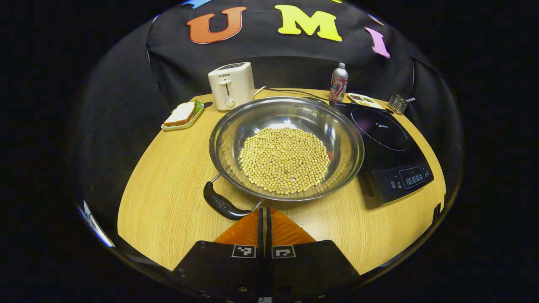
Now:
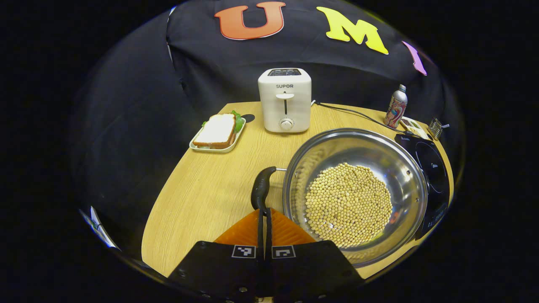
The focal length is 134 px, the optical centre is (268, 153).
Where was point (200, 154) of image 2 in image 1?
[168, 132]
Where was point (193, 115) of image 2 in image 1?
[167, 109]
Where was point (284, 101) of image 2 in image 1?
[226, 86]
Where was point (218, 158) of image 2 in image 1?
[181, 132]
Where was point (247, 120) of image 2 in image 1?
[206, 105]
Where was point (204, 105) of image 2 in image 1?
[176, 100]
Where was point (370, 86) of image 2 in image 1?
[321, 71]
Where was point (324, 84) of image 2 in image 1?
[277, 73]
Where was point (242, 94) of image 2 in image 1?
[206, 88]
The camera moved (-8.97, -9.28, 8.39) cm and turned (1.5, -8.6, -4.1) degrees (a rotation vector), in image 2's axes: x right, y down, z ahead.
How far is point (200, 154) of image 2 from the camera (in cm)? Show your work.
In image 1: (168, 132)
Lens distortion: too large to triangulate
Depth ≈ 31.2 cm
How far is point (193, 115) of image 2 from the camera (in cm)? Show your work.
In image 1: (167, 109)
Lens distortion: too large to triangulate
Depth ≈ 57.1 cm
